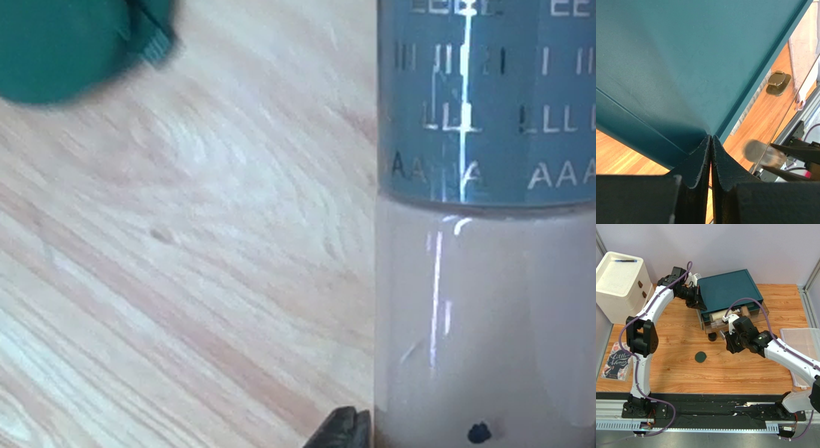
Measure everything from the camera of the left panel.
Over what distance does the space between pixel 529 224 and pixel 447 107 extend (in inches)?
0.67

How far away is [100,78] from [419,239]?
0.157 meters

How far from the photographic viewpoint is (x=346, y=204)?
25.6cm

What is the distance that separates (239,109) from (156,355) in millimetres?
70

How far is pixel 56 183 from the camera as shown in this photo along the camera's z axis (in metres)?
0.276

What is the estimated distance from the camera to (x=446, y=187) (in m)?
0.117

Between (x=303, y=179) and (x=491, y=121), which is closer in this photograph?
(x=491, y=121)

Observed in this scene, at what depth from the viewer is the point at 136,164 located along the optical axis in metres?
0.270

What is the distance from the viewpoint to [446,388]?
12.0cm

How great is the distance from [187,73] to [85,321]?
73 mm

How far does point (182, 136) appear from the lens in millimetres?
266

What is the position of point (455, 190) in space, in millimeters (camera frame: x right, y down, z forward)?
(19, -4, 116)

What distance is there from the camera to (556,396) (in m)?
0.119

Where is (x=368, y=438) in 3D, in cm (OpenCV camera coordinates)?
(1.0, 2.9, 13.1)

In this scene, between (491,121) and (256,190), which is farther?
(256,190)

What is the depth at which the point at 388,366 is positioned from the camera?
0.418ft

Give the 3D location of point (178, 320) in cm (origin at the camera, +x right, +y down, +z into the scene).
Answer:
(-3.1, 2.7, 27.1)

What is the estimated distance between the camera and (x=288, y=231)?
26.1cm

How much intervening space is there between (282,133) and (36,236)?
7.4cm
